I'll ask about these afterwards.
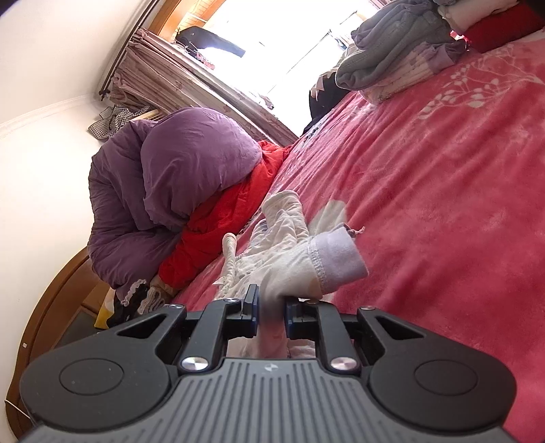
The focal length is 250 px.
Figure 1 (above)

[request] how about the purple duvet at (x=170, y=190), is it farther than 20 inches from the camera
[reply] yes
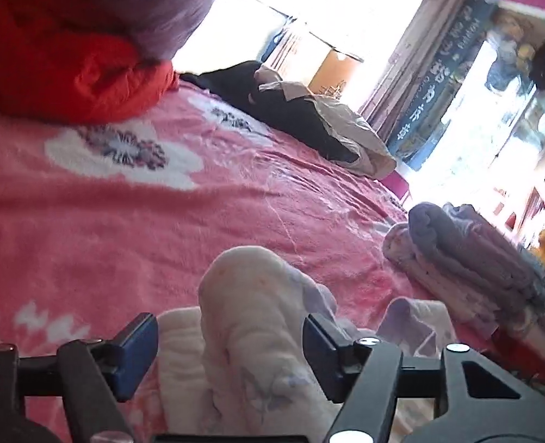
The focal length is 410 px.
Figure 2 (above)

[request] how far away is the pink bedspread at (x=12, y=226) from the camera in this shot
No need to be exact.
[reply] 9 inches
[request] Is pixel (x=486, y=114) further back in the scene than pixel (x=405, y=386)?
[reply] yes
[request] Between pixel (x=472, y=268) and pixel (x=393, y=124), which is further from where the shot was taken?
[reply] pixel (x=393, y=124)
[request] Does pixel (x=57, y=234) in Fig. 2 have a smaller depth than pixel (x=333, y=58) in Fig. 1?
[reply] yes
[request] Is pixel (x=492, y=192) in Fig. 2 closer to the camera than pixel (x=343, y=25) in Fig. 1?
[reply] yes
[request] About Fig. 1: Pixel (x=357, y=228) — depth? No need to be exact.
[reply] 10 inches
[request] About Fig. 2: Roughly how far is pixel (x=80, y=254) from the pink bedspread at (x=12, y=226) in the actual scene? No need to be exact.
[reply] 2 inches
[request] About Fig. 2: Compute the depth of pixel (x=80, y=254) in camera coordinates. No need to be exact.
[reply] 10 inches
